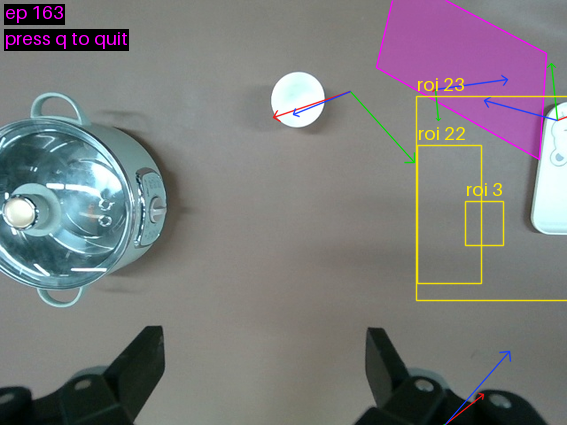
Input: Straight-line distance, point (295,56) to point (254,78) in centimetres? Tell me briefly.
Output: Best guess: 7.6 centimeters.
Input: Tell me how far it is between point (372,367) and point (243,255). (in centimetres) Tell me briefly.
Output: About 49.2 centimeters.
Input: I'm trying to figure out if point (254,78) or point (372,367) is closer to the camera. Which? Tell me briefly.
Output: Point (372,367) sits closer.
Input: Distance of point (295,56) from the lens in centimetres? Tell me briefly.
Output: The depth is 56.6 centimeters.
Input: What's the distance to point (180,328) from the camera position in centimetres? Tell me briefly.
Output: I'd say 64.3 centimeters.
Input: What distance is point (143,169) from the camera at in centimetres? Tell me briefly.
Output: Close to 51.4 centimeters.
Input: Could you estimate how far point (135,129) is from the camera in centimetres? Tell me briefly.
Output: It's roughly 58.9 centimeters from the lens.
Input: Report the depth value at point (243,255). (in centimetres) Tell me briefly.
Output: Point (243,255) sits about 61.8 centimeters away.
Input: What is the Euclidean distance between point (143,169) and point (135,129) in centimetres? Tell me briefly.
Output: Around 11.7 centimeters, point to point.
